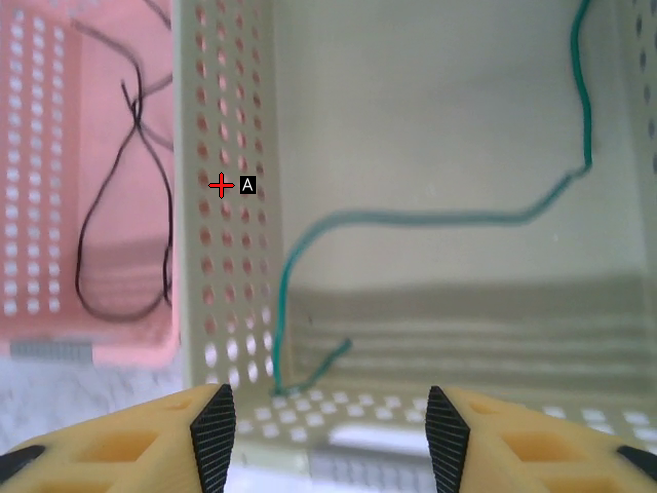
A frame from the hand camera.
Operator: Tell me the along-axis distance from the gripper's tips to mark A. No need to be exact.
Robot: 6 in
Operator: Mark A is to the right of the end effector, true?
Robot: Nope
